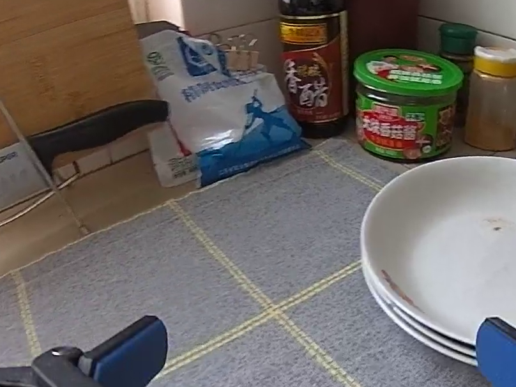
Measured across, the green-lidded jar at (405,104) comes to 9.5 centimeters.
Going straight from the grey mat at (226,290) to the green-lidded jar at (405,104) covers 22.5 centimeters.
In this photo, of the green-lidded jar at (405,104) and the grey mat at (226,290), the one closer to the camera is the grey mat.
